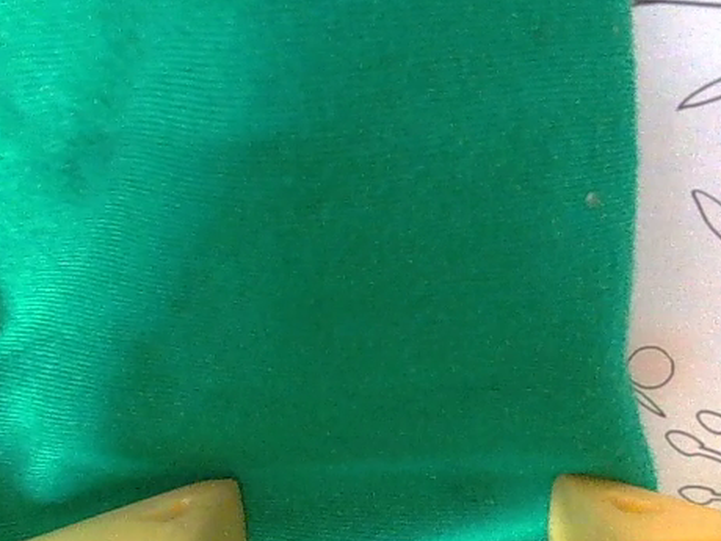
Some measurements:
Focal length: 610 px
Q: depth from camera for the t-shirt at pixel 278,179
(in millimetres) No need to be exact.
A: 84
Q: How far does the surface at 226,535 lie from the point of view of this shot, in millimetres? No need to be exact.
A: 86
Q: please estimate depth for the surface at 503,469
(in millimetres) No need to be exact.
A: 89
Q: depth of the surface at 576,359
(in millimetres) No need to be exact.
A: 84
Q: How far is the t-shirt at pixel 278,179 to the surface at 226,535, in millimetres? No need to be exact.
A: 50
Q: How far does the camera sit from the surface at 438,461, in millimetres? No need to be exact.
A: 90
Q: What distance is the surface at 185,7 from the camera at, in millimetres? No need to be exact.
A: 81
